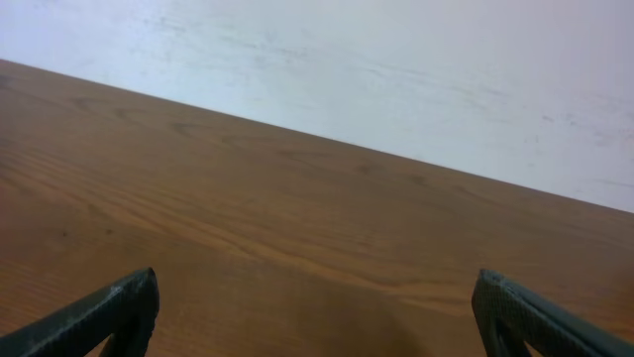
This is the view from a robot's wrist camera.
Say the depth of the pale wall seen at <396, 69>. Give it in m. 0.527 m, roughly.
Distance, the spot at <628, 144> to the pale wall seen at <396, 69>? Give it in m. I get 0.393 m.
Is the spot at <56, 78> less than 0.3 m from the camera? no
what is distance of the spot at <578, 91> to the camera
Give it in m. Roughly 0.493 m.
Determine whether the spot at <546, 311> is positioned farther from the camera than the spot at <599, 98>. no
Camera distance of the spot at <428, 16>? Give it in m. I'd estimate 0.483 m.
